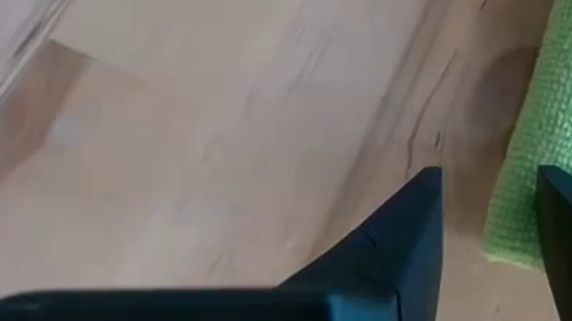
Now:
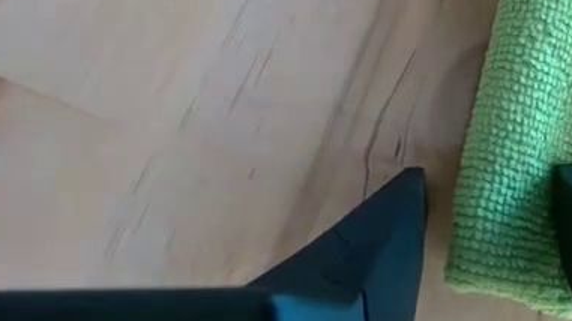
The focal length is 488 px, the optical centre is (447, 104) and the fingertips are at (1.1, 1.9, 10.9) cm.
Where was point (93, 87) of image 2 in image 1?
[166, 69]
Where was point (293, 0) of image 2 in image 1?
[348, 1]
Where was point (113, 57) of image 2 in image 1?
[184, 43]
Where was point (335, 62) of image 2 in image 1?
[384, 59]
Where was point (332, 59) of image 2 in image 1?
[382, 56]
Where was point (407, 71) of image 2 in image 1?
[449, 69]
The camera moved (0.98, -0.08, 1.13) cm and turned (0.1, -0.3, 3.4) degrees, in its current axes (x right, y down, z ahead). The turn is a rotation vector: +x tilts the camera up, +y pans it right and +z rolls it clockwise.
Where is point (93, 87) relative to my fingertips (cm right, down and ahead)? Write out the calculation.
Match in image 1: (166, 69)
Lens distortion: small
Without the rotation = (166, 69) rotated by (-0.1, 0.3, -3.4) degrees = (168, 87)
Disparity in x = 168 − 93 = 75 px
Pixels from centre = 168 − 447 = -279 px
Depth = (focal length × move right − pixels from centre × move ahead) / disparity = (488 × 0.98 − (-279) × 1.13) / 75 = (478.24 − (-315.27)) / 75 = 793.51 / 75 = 10.6 cm
Right of the camera = (x − centre x) × depth / focal length = (93 − 447) × 10.6 / 488 = -7.7 cm
Down from the camera = (y − centre y) × depth / focal length = (87 − 104) × 10.6 / 488 = -0.4 cm
Offset = (right, down, depth) − fingertips = (-7.7, -0.4, 10.6) − (1.1, 1.9, 10.9) = (-8.8, -2.3, -0.3) cm
Is that point where the fingertips would close? no
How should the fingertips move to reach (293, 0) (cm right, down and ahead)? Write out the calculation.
Match in image 1: (348, 1)
Lens distortion: small
Without the rotation = (348, 1) rotated by (-0.1, 0.3, -3.4) degrees = (345, 8)
Disparity in x = 345 − 293 = 52 px
Pixels from centre = 345 − 447 = -102 px
Depth = (focal length × move right − pixels from centre × move ahead) / disparity = (488 × 0.98 − (-102) × 1.13) / 52 = (478.24 − (-115.26)) / 52 = 593.5 / 52 = 11.4 cm
Right of the camera = (x − centre x) × depth / focal length = (293 − 447) × 11.4 / 488 = -3.6 cm
Down from the camera = (y − centre y) × depth / focal length = (0 − 104) × 11.4 / 488 = -2.4 cm
Offset = (right, down, depth) − fingertips = (-3.6, -2.4, 11.4) − (1.1, 1.9, 10.9) = (-4.7, -4.3, 0.5) cm
Is that point where the fingertips would close? no
